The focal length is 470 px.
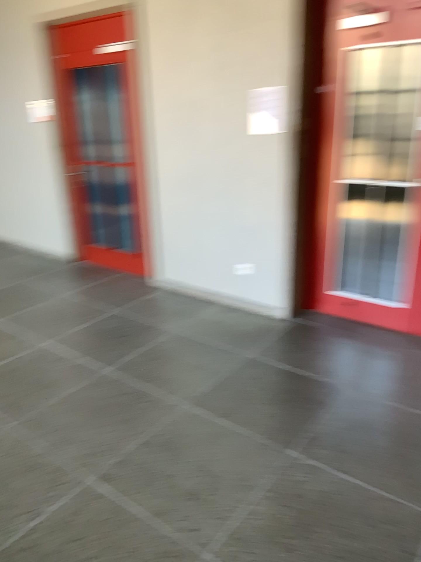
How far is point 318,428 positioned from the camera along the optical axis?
2.44m

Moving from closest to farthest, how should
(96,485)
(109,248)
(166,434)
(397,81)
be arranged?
(96,485)
(166,434)
(397,81)
(109,248)

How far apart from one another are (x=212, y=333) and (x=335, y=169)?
1.47m

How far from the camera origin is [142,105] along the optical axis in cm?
384

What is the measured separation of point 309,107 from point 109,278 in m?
2.49

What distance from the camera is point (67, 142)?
4.53 meters

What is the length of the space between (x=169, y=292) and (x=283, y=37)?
225cm

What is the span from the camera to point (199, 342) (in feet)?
11.1

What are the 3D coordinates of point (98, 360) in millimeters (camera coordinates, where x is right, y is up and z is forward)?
(-756, -580, 3180)

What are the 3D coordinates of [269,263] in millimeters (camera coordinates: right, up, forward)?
(486, 92, 3775)

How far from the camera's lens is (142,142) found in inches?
156

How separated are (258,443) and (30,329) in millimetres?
2177

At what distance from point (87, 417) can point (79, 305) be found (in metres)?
1.66

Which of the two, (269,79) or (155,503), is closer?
(155,503)

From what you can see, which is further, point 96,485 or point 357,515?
point 96,485

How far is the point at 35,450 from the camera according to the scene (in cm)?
234

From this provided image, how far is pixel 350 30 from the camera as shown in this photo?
117 inches

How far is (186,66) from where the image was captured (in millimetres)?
3578

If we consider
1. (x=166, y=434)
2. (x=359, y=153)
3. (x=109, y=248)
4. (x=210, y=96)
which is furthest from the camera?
(x=109, y=248)

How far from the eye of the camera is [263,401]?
2670mm

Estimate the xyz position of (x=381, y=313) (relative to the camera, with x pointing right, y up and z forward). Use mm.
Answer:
(1287, -292, 3492)

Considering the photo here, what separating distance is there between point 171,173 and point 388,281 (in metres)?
1.91

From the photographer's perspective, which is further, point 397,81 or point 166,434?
point 397,81
